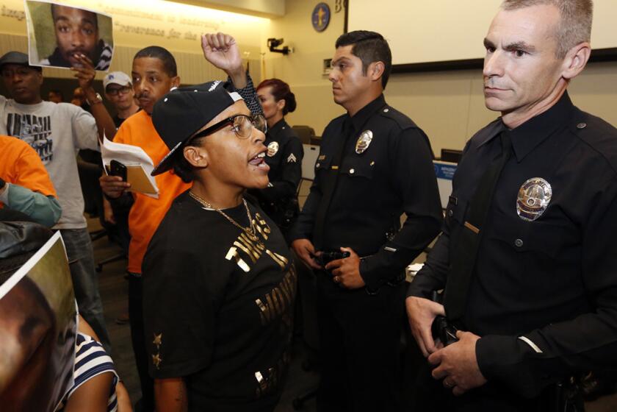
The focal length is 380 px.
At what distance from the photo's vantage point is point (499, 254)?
3.37 feet

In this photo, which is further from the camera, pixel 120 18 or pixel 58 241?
pixel 120 18

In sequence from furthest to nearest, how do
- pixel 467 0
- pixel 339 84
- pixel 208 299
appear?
1. pixel 467 0
2. pixel 339 84
3. pixel 208 299

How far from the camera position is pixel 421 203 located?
5.28 ft

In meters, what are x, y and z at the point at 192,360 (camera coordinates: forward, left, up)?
(0.95, 0.29, -0.38)

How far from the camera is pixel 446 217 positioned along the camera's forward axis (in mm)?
1311

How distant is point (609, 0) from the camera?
3.19m

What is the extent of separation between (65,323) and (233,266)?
48 centimetres

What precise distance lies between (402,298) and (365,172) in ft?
2.09

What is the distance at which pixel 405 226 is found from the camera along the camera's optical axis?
162 cm

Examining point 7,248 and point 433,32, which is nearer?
point 7,248

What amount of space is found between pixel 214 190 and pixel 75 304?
54cm

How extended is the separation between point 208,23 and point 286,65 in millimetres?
1588

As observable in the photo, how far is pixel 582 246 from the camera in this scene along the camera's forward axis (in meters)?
0.91

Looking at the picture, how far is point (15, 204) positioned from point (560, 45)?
5.82 feet

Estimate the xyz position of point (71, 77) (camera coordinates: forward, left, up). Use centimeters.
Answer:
(592, 367, 199)

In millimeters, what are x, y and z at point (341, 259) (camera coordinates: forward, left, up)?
(1687, -148, -235)

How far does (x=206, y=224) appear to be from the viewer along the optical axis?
3.43ft

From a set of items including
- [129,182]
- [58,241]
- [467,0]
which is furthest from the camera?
[467,0]

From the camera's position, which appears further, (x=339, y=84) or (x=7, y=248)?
(x=339, y=84)

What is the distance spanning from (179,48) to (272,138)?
17.2 ft

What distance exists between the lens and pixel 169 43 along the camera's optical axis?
6.74 meters

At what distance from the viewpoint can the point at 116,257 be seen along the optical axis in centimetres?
404
